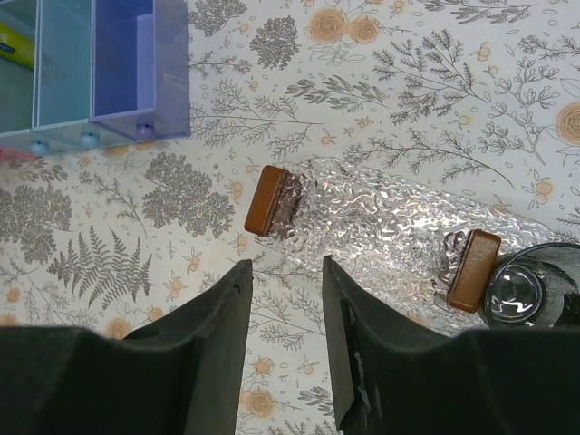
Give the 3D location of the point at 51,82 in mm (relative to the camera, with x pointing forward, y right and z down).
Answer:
(402, -273, -159)

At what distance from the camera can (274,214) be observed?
0.30 m

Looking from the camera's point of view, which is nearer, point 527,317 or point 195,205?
point 527,317

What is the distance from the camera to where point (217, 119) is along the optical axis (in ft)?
1.34

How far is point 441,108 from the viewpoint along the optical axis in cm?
34.6

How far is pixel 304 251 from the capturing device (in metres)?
0.37

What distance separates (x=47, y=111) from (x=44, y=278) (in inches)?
8.32

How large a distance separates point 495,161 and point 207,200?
0.975 feet

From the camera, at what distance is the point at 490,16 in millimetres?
341

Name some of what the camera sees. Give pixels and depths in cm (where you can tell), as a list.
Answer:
- clear tray [390,227]
- dark round jar [535,291]: 29.9 cm

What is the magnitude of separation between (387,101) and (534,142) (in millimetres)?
139

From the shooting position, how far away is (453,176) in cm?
33.8

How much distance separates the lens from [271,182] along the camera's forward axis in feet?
0.97

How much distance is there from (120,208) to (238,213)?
0.16 meters

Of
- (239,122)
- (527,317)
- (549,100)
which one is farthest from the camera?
(239,122)

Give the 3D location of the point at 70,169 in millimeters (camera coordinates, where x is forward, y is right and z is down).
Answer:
(460, -287, -68)

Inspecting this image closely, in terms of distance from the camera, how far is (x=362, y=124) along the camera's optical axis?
36.5 cm

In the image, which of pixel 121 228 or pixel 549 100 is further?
pixel 121 228
